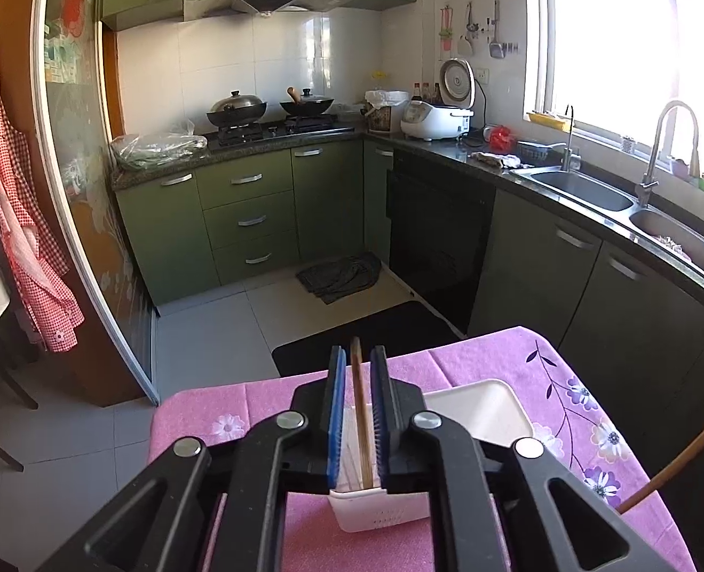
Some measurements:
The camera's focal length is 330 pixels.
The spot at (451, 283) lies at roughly 52.2 inches from the camera.
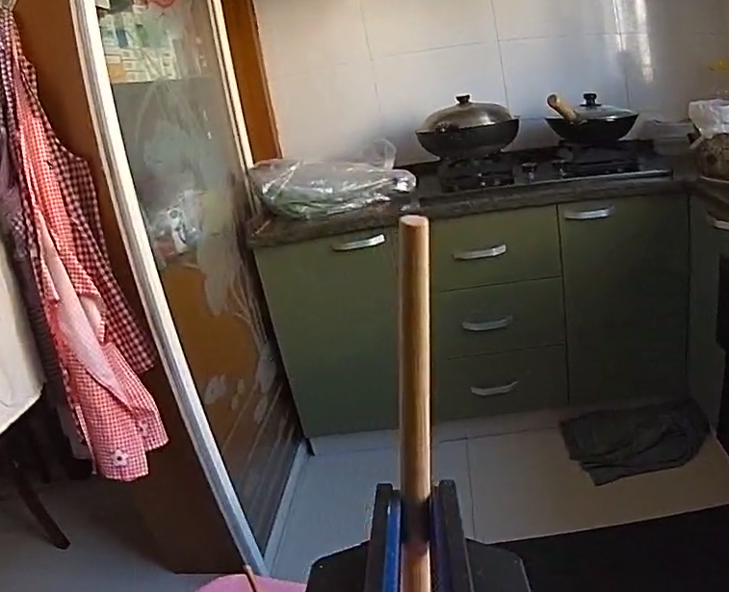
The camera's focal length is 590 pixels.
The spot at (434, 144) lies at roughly 68.6 inches from the camera.
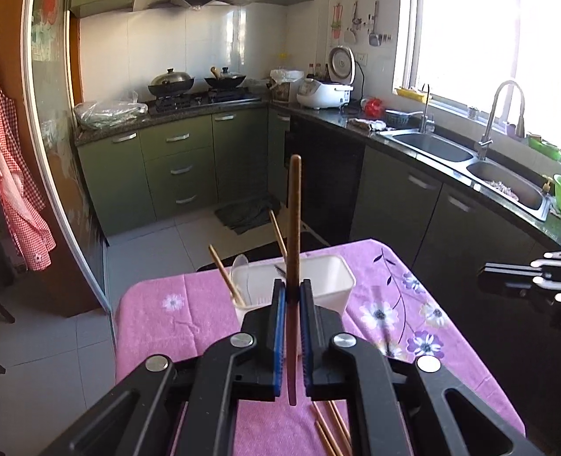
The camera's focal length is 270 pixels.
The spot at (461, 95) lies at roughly 46.1 inches from the camera.
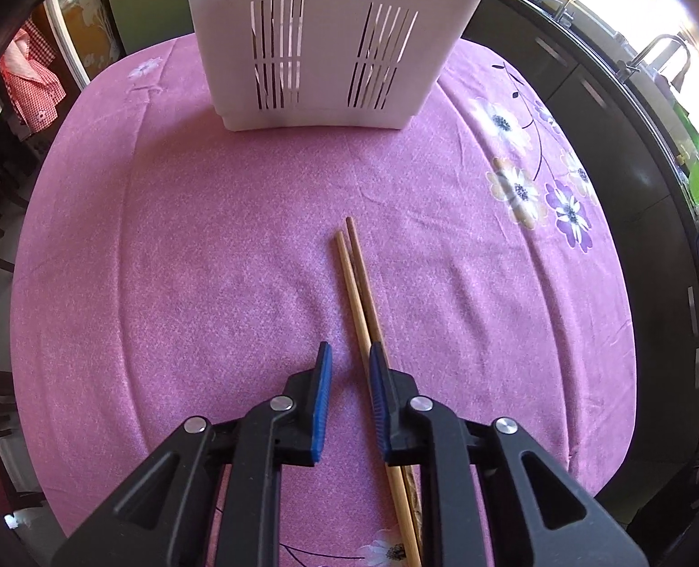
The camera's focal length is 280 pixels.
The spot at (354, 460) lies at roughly 4.7 inches from the camera.
